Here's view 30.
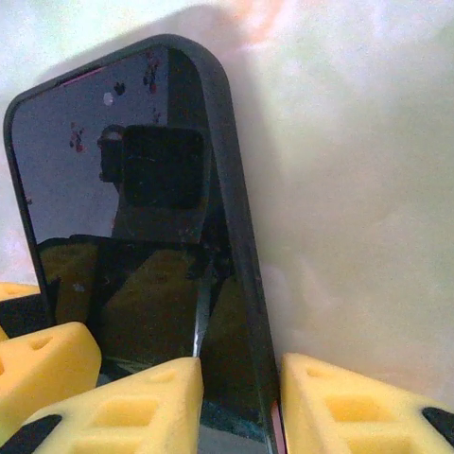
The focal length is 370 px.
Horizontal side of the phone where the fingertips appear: right
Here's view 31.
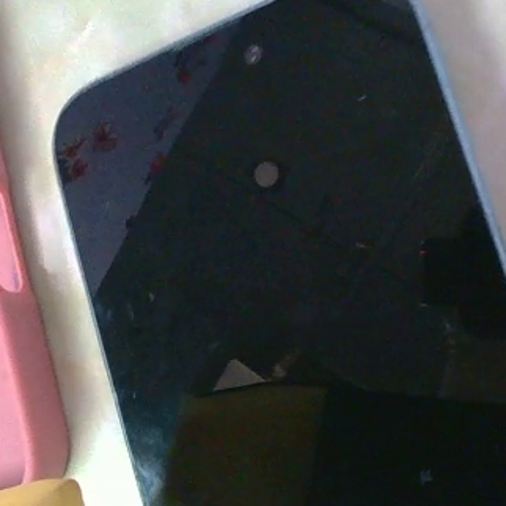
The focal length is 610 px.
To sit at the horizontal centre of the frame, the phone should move left.
